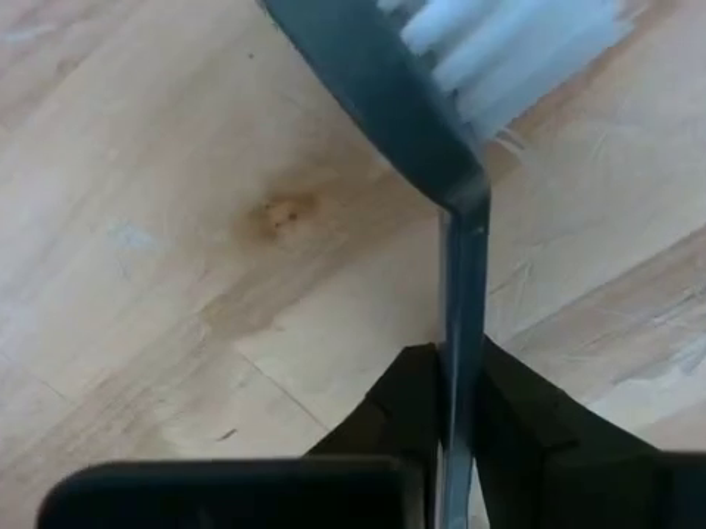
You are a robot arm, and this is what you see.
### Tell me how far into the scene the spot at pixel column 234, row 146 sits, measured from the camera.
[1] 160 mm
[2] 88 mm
2

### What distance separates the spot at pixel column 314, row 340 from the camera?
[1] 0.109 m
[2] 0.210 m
1

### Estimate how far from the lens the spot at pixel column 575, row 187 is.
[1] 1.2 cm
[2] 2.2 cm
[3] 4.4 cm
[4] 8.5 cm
4

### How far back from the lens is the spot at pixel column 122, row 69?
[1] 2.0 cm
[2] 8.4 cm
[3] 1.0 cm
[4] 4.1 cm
2

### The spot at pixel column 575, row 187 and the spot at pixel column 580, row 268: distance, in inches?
0.7 in

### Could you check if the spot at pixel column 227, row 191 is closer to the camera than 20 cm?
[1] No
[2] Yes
2

